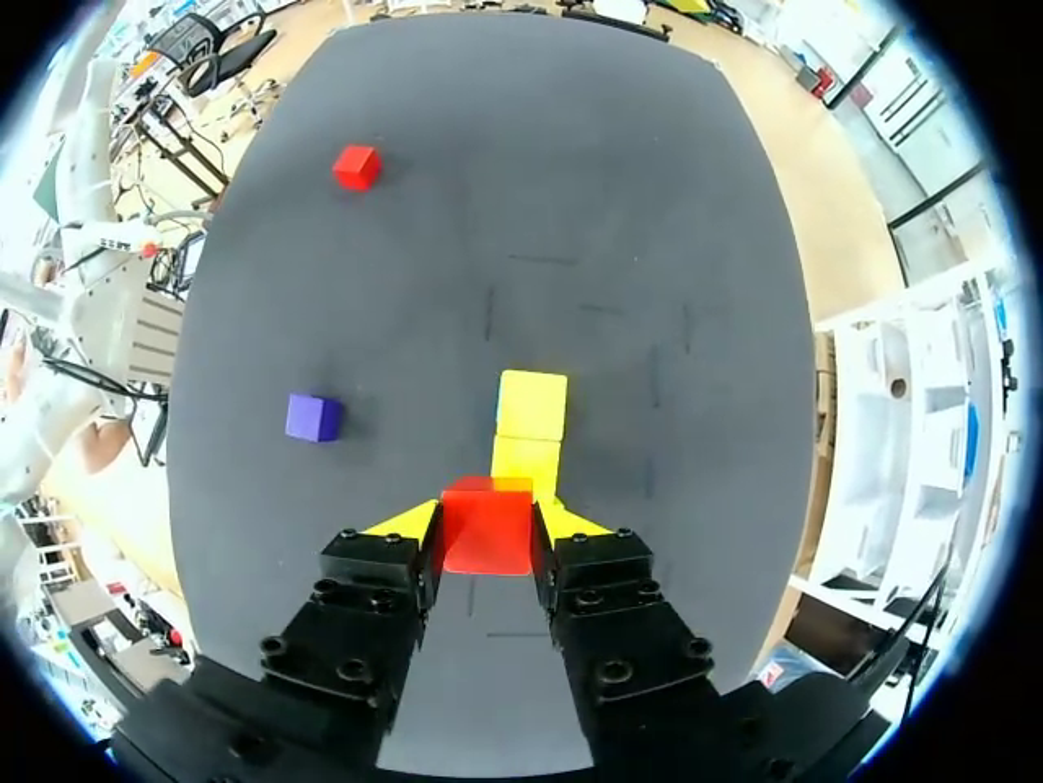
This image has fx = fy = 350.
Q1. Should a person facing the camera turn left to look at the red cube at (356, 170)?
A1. no

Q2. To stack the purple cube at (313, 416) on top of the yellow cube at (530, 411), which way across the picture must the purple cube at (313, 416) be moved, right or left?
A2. right

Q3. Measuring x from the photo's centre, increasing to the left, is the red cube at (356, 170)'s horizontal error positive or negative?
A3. positive

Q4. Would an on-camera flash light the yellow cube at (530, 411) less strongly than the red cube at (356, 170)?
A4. no

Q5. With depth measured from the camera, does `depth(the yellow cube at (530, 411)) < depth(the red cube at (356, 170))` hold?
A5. yes

